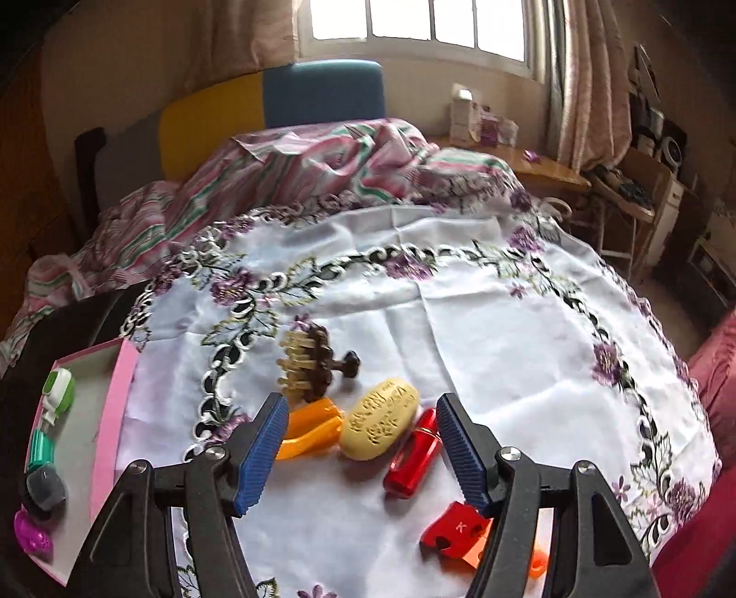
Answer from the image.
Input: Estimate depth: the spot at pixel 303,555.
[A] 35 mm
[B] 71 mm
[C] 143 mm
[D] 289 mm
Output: [C]
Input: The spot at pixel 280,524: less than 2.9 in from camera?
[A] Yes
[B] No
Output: [B]
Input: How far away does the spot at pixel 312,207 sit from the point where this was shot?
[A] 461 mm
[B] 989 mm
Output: [A]
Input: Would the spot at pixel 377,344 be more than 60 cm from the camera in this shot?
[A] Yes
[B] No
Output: [B]
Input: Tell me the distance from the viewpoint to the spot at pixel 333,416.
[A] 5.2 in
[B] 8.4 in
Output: [B]
